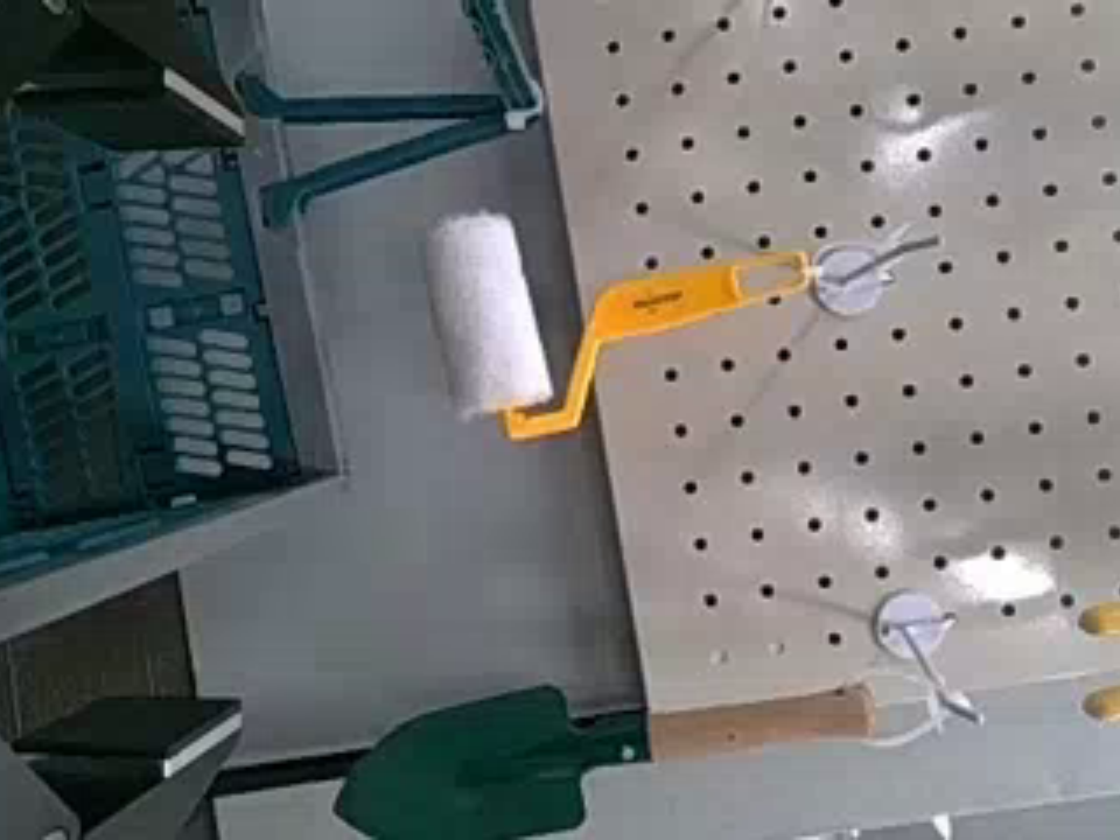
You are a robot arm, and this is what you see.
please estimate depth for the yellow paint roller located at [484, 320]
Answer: about 0.303 m
